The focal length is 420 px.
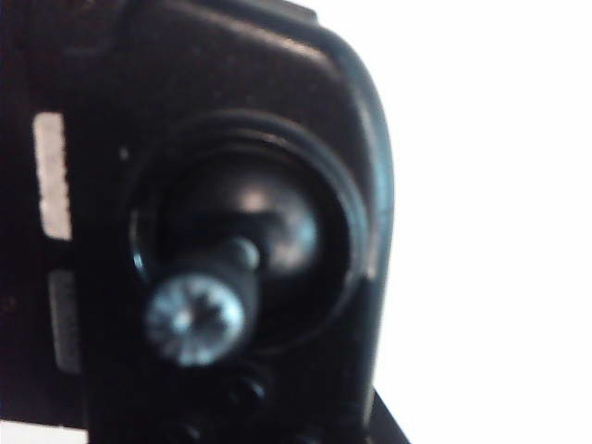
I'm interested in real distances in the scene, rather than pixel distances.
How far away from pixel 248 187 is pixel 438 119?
0.04 meters

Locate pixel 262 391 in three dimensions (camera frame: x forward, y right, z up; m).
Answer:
(0.064, -0.006, -0.026)

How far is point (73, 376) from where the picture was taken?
0.246 ft

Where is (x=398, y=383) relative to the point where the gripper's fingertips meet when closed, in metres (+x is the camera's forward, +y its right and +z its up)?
(0.014, 0.034, -0.005)

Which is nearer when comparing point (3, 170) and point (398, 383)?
point (3, 170)

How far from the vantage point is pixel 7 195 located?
6.7 centimetres

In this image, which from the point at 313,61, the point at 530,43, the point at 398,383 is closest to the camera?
the point at 313,61

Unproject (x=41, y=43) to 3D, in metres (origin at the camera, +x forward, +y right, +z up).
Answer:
(0.058, -0.036, 0.024)

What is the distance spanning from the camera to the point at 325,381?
0.06 m

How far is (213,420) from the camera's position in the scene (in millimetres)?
66

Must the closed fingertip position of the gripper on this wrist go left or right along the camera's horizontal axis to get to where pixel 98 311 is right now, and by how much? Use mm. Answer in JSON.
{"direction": "left", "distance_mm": 22}

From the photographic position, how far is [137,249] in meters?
0.06

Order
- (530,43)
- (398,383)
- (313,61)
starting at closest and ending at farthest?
1. (313,61)
2. (530,43)
3. (398,383)

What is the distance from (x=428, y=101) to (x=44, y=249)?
0.239 feet

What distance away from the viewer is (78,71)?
5.6 centimetres

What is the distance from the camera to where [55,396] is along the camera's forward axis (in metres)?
0.08

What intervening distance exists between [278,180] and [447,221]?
48mm

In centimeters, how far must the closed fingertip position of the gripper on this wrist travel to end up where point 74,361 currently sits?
4.0

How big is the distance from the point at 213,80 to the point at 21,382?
0.07 meters

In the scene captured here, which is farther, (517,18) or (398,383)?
(398,383)

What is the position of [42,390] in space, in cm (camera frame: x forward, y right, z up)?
(7.8, -4.8, -3.2)

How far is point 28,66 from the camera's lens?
5.9 cm

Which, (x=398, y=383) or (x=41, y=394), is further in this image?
(x=398, y=383)

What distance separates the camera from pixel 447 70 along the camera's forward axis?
0.08 metres

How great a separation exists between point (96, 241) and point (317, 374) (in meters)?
0.04

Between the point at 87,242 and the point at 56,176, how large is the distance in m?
0.01
